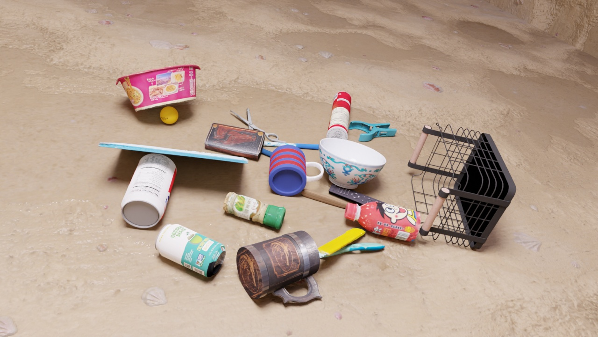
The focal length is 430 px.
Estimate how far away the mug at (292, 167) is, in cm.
87.3
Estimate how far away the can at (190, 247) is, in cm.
67.3
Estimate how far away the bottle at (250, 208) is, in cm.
78.3
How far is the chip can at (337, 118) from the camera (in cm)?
112.5
